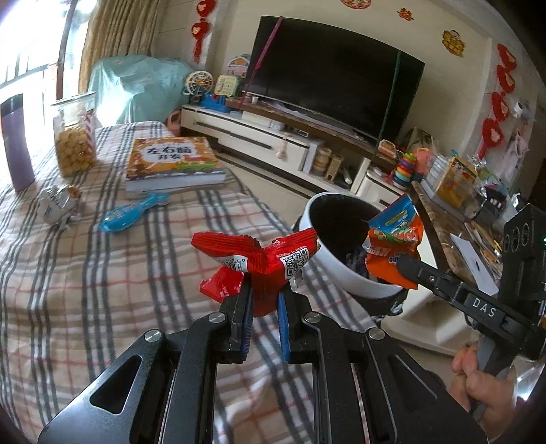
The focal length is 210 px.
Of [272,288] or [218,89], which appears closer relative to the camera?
[272,288]

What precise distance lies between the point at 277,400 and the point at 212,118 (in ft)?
5.64

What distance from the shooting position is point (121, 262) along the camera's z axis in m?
0.18

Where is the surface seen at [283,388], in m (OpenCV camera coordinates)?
(0.017, 0.135, 0.136)

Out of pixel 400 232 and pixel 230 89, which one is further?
pixel 230 89

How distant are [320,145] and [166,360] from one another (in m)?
1.44

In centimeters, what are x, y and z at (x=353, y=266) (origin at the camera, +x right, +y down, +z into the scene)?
(14.2, 6.5, 30.6)

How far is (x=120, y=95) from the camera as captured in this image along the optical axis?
1.16 meters

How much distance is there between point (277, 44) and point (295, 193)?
113.5cm

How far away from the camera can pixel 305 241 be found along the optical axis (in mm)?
117

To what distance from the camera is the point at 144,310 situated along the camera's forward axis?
0.16 meters

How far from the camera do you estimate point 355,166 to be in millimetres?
1410

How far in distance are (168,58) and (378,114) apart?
2.05 metres

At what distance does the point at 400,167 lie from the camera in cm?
108.0

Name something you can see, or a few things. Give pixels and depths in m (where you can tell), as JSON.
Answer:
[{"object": "white bin", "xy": [347, 277], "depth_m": 0.224}, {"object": "blue wrapper", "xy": [131, 211], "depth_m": 0.219}, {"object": "purple flask", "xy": [16, 143]}, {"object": "low white cabinet", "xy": [259, 143], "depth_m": 1.417}, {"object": "checked tablecloth", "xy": [85, 290]}, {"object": "crumpled red snack wrapper", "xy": [259, 259], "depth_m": 0.106}]

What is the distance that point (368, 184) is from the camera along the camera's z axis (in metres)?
1.21

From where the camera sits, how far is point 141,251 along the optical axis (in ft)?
0.67
